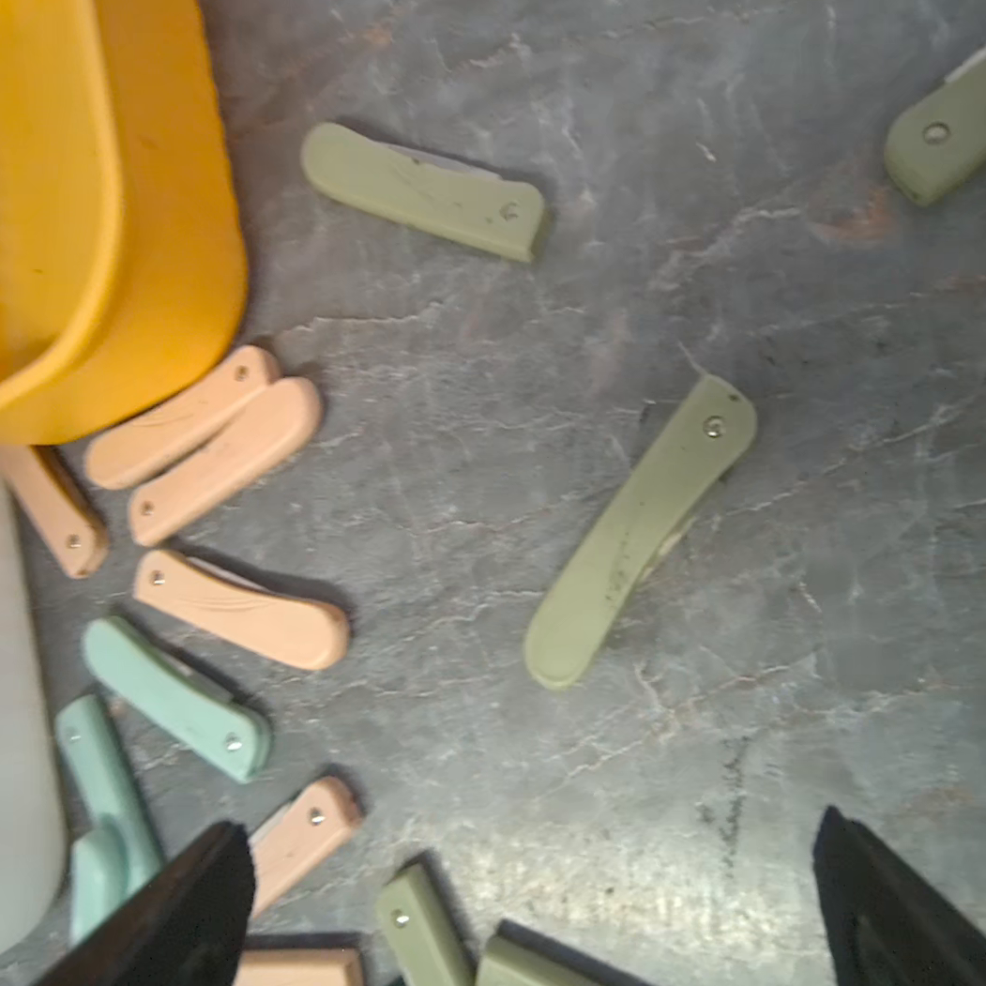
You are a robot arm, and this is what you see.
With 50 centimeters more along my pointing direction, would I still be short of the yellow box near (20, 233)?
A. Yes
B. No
B.
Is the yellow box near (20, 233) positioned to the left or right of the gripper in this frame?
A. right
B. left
B.
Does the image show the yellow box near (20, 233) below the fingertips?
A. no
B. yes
A.
